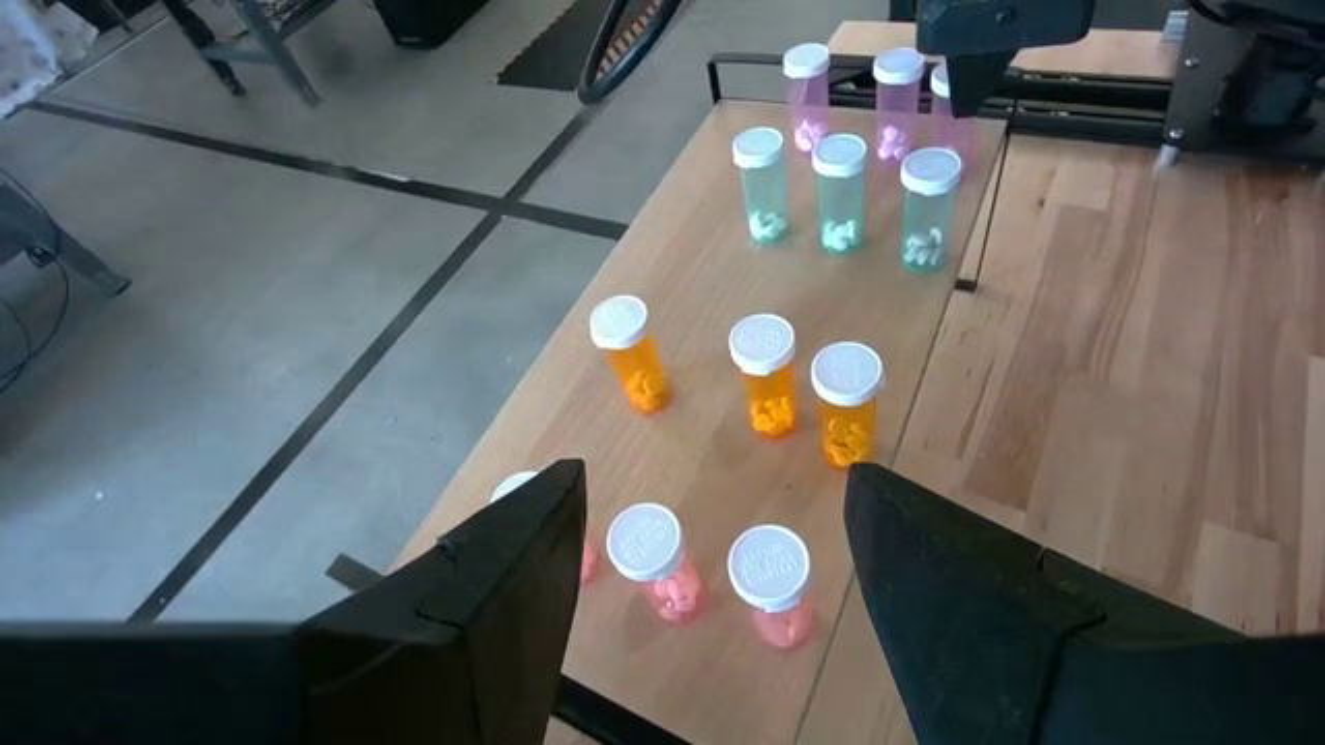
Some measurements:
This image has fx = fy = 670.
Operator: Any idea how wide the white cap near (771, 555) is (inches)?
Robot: 1.0in.
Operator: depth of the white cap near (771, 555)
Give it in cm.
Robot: 22.1cm.
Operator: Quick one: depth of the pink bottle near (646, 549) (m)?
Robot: 0.232m.
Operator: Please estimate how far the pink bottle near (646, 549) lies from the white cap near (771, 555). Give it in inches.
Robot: 1.7in.
